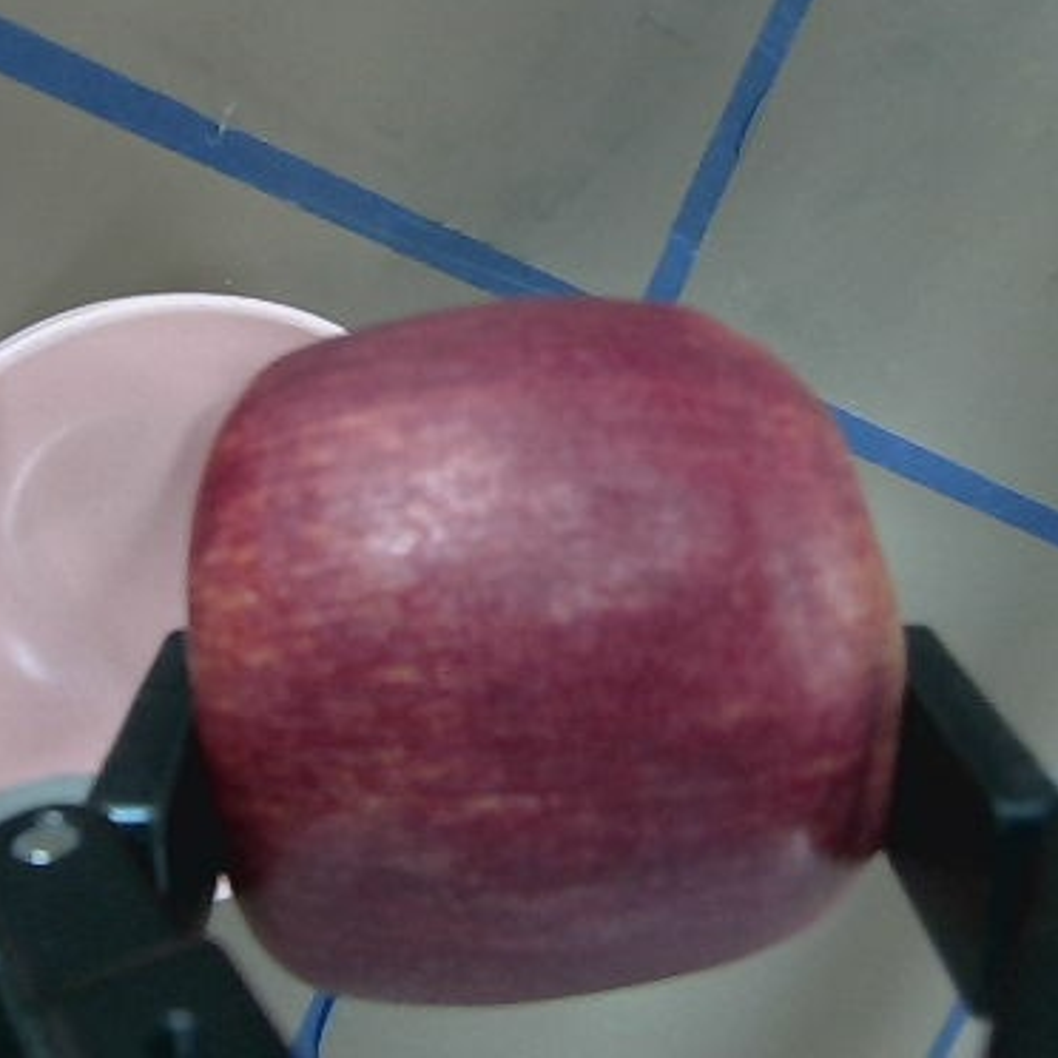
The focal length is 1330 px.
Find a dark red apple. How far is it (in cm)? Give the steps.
Pixel: (550, 629)
Endpoints: (199, 709), (890, 584)
Apparent size = √((890 - 199)² + (709 - 584)²) = 702 px
Physical size ≈ 7.0 cm
Depth = focal length × physical size / apparent size = 1330 × 7.0 / 702 = 13.3 cm
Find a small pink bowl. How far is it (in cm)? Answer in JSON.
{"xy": [7, 590], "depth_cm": 28.4}
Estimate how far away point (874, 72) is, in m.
0.338
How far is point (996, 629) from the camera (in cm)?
40.9
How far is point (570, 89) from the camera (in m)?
0.305
